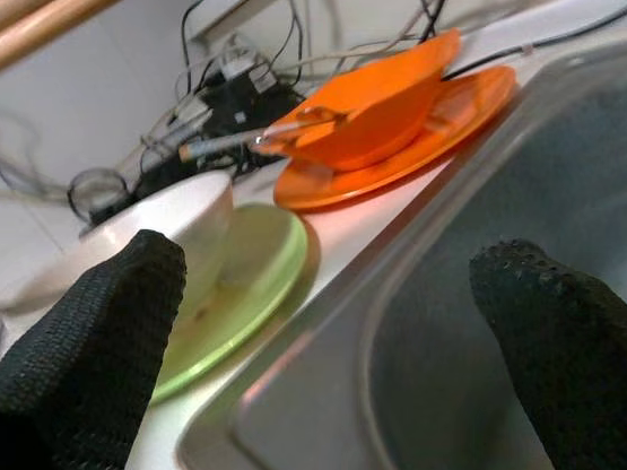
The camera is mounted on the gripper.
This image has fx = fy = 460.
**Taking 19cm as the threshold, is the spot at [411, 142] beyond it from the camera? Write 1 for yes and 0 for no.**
1

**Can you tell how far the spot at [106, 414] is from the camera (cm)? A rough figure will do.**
Roughly 7cm from the viewpoint.

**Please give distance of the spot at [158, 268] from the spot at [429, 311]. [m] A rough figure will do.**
0.18m

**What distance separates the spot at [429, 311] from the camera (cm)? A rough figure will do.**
It's 24cm away.

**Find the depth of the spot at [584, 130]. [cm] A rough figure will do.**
Looks like 31cm.

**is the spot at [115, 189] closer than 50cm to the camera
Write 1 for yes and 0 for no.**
0

